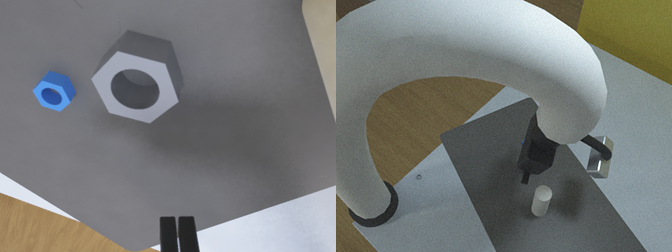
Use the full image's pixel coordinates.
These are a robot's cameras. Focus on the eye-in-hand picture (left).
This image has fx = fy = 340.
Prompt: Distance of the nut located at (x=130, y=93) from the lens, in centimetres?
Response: 18.5

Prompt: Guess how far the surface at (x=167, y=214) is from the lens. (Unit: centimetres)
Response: 27.7

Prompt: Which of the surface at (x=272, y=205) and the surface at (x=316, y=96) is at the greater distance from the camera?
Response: surface at (x=272, y=205)

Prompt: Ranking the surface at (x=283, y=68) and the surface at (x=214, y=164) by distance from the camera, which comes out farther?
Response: surface at (x=214, y=164)

